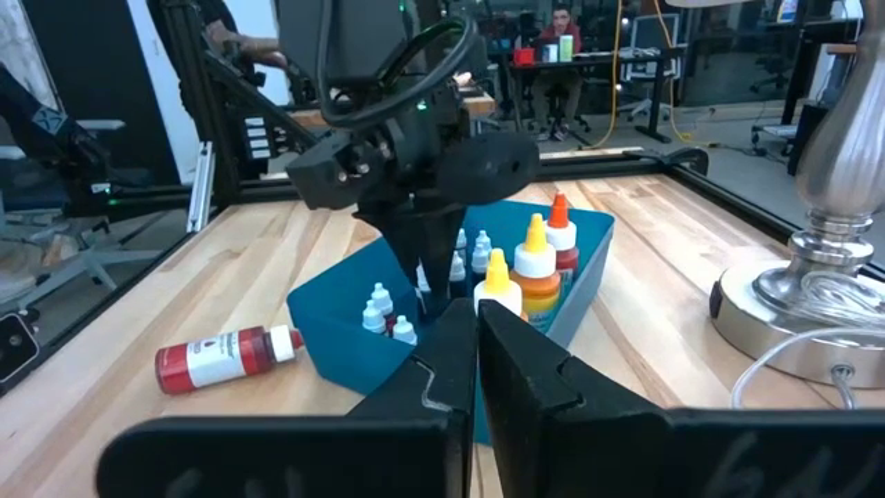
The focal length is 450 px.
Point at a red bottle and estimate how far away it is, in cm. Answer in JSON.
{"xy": [241, 353], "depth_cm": 32.9}
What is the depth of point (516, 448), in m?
0.076
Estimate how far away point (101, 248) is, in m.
2.126
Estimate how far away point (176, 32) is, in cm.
62.4
